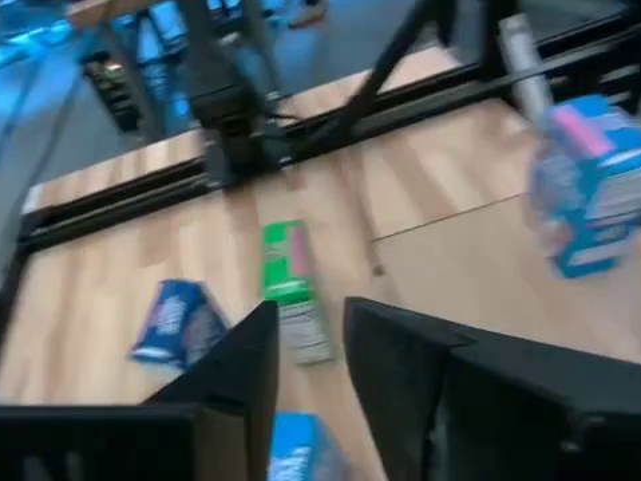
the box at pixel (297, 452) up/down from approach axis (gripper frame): down 0.144 m
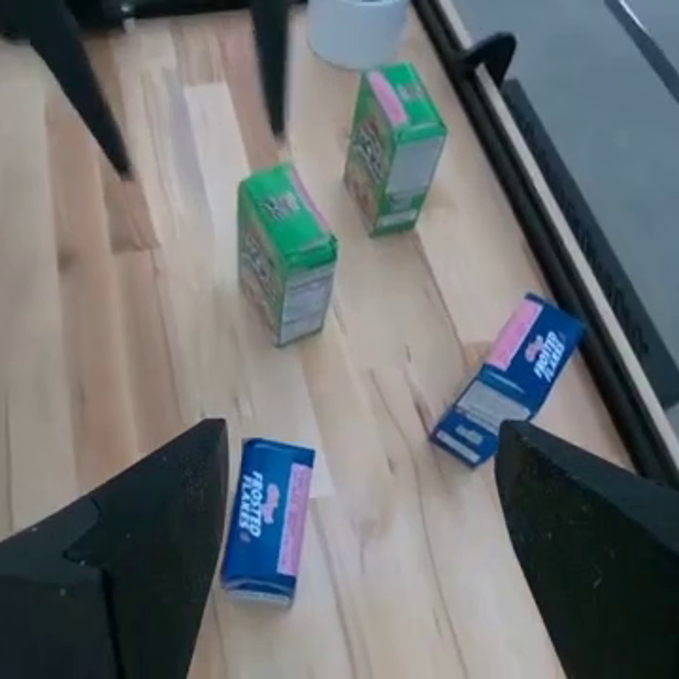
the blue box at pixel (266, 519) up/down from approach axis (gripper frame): down 0.132 m
